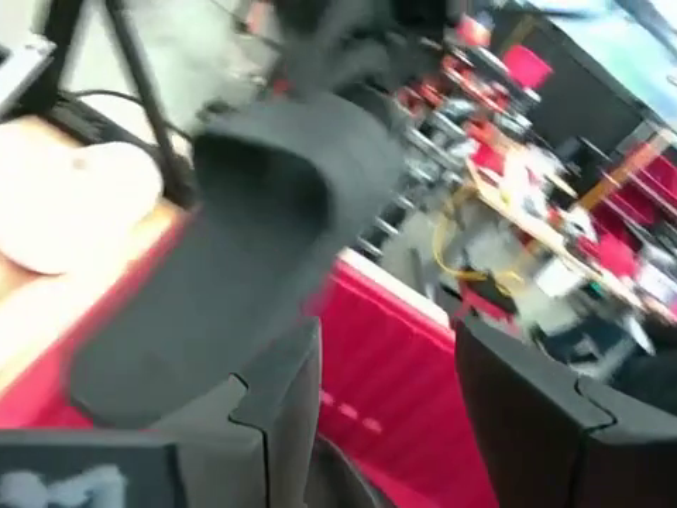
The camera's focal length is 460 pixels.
distance from camera to pixel (126, 175):
1.9 feet.
range to pixel (642, 265):
8.8 feet.
which nearer pixel (425, 188) vs pixel (553, 446):
Pixel (553, 446).
pixel (490, 76) or pixel (650, 267) in front:
Pixel (490, 76).
depth reading for pixel (660, 404):
6.8 feet.
